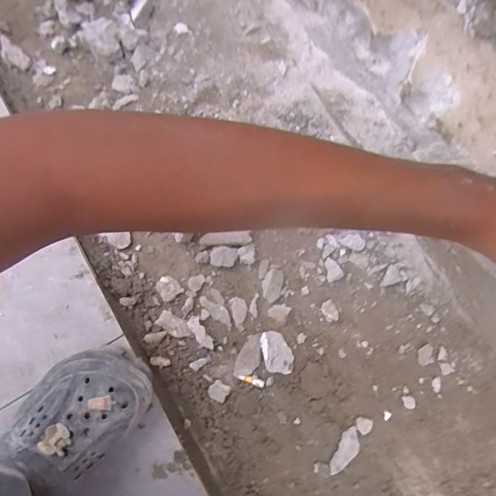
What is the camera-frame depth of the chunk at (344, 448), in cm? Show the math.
Edge pixels: (354, 426), (332, 475)
Physical size across the line of sight ≈ 6.2 cm
Size in the image = √((354 − 332)² + (475 − 426)²) = 54 px
Focal length ≈ 390 px
Distance from the camera = focal length × physical size ÷ size in the image = 390 × 6.2 ÷ 54 = 44.8 cm
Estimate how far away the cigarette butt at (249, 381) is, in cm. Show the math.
Edge pixels: (238, 376), (264, 386)
Physical size across the line of sight ≈ 3.3 cm
Size in the image = √((264 − 238)² + (386 − 376)²) = 28 px
Distance from the camera = focal length × physical size ÷ size in the image = 390 × 3.3 ÷ 28 = 46.0 cm
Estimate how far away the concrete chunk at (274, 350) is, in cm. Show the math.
Edge pixels: (271, 330), (283, 374)
Physical size across the line of sight ≈ 5.3 cm
Size in the image = √((283 − 271)² + (374 − 330)²) = 46 px
Distance from the camera = focal length × physical size ÷ size in the image = 390 × 5.3 ÷ 46 = 44.9 cm
